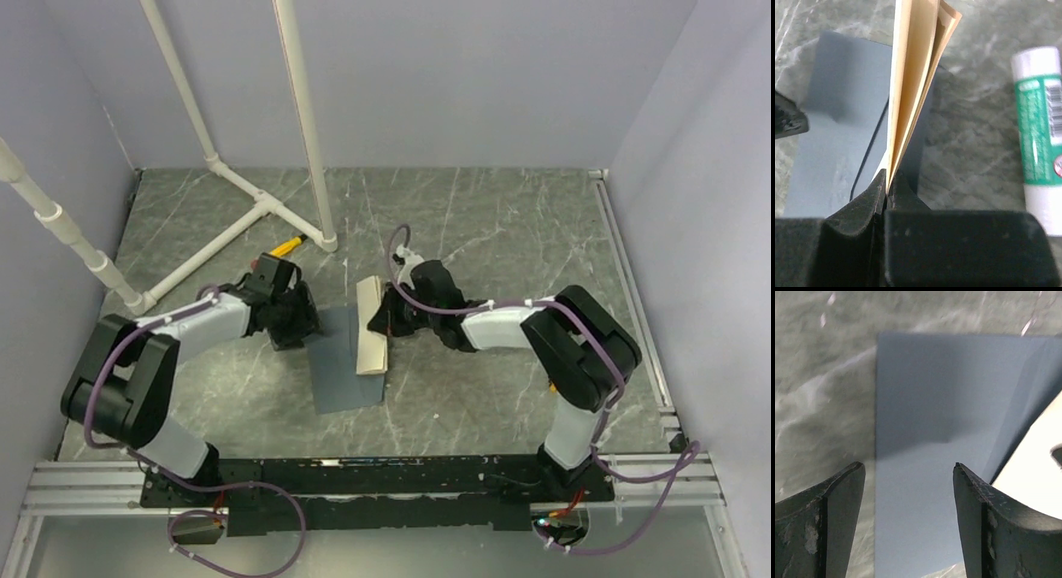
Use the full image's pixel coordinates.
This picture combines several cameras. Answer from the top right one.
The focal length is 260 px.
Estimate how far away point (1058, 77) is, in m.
0.111
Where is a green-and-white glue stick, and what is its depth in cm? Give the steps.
Location: (1043, 137)
Endpoints: (1034, 48), (1053, 236)
Span in pixels = sqrt((1053 - 1034)^2 + (236 - 48)^2) = 189 px
Real span ≈ 8.2 cm
Depth = focal length * real span / span in pixels = 260 * 8.2 / 189 = 11.3 cm
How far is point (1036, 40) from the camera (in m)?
0.127
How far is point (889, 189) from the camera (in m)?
0.109
